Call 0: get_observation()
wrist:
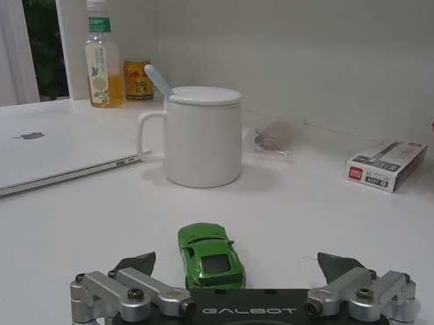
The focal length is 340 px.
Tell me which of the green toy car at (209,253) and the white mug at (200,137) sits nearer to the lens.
The green toy car
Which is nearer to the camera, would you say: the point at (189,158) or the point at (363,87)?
The point at (189,158)
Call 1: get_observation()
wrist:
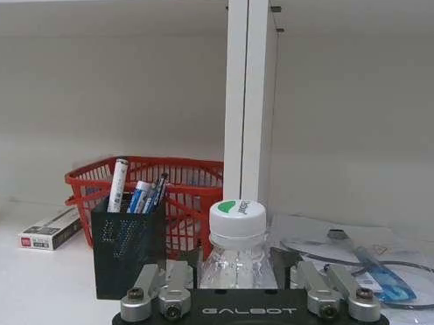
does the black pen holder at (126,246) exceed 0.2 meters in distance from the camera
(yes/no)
Yes
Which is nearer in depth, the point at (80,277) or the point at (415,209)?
The point at (80,277)
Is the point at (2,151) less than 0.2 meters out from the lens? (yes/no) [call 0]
No
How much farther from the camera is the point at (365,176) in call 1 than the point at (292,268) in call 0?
0.322 meters
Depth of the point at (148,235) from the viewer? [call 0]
0.286 meters
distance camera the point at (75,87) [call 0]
0.789 meters
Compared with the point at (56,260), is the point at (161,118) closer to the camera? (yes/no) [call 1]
No
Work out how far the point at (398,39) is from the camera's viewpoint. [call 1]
0.519 meters
